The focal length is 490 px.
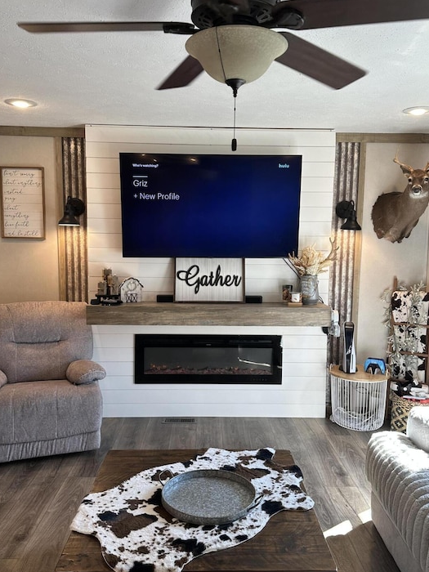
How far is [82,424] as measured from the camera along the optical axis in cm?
350

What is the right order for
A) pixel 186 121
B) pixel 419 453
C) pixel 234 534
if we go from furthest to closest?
pixel 186 121 → pixel 419 453 → pixel 234 534

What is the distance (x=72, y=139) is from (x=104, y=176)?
46cm

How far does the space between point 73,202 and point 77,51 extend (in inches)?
77.7

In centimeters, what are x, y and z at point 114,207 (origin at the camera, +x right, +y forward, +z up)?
(-86, 423, 67)

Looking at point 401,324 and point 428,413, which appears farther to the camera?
point 401,324

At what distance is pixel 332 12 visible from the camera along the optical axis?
1.42m

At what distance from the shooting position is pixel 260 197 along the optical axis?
13.5ft

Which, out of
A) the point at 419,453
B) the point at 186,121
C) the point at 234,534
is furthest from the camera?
the point at 186,121

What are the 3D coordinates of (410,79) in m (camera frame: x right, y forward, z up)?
(1.10, 2.75, 1.15)

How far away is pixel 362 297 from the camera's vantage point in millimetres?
4460

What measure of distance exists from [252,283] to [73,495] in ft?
7.32

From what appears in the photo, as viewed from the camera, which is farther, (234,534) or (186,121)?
(186,121)

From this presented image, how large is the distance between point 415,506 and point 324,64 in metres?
1.85

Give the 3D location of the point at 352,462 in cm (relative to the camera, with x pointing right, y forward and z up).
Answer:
(100, 353, -128)

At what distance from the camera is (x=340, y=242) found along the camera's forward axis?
4.41m

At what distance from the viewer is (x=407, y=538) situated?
2112 mm

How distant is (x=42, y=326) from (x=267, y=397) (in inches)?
79.9

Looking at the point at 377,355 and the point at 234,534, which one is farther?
the point at 377,355

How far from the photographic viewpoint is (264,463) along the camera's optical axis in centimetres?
243

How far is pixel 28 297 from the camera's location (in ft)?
14.5

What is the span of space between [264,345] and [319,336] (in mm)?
502

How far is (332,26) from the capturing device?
4.92ft
